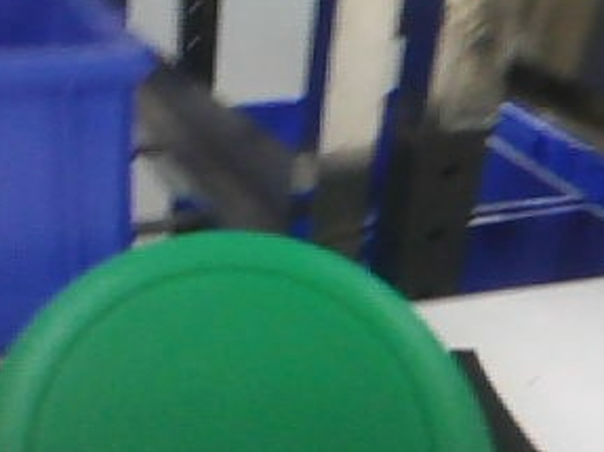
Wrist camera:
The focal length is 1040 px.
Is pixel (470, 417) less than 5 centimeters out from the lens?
No
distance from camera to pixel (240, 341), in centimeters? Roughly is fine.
8
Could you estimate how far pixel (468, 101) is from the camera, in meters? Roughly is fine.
0.67
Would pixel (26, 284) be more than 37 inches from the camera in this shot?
No
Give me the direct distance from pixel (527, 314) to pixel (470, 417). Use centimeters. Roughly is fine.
53
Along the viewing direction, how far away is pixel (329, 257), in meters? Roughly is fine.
0.09
